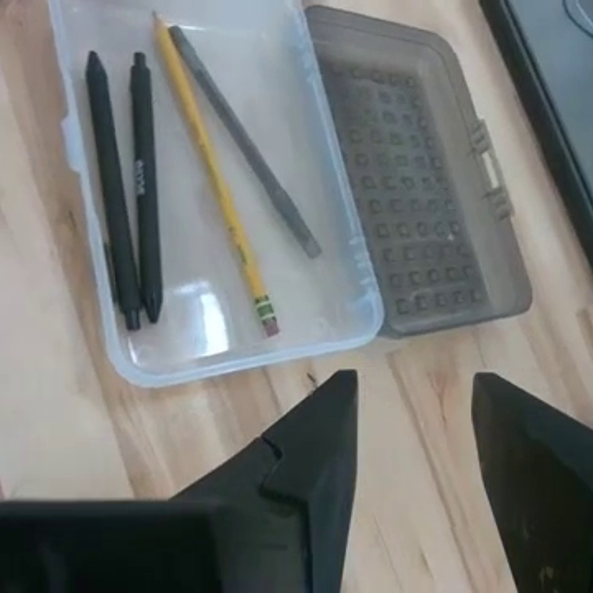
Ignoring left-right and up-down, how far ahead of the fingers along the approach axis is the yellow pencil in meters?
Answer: About 0.222 m, forward only.
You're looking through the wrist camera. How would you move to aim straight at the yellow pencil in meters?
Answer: Translate 0.118 m left and 0.078 m up.
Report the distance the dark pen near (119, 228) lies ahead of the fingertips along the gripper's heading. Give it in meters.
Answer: It's 0.149 m.
